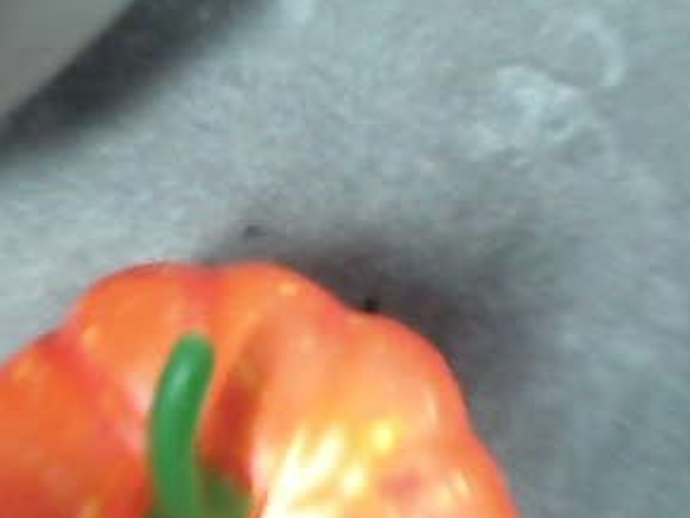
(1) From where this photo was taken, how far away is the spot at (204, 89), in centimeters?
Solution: The spot at (204, 89) sits about 19.5 centimeters away.
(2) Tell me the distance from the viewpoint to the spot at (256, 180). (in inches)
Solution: It's roughly 7.6 inches from the lens.
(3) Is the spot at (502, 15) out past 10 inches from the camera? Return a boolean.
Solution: false
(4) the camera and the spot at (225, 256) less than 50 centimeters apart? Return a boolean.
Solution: true
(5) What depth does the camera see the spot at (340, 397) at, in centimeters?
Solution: The depth is 13.7 centimeters.
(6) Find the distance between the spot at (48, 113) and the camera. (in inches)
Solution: I'd say 7.6 inches.
